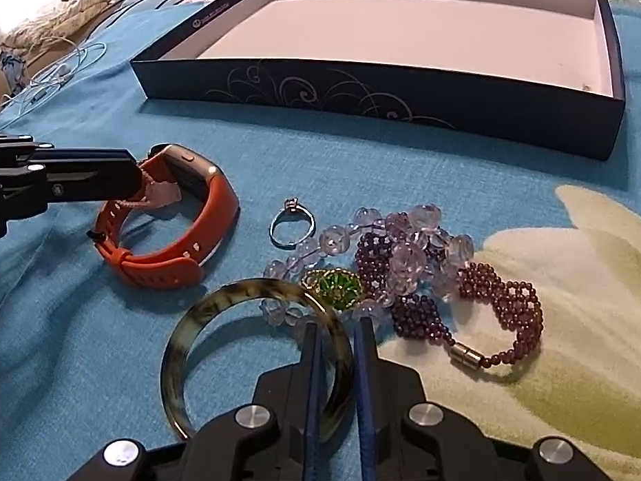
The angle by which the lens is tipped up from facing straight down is 42 deg.
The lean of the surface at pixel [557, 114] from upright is 0 deg.
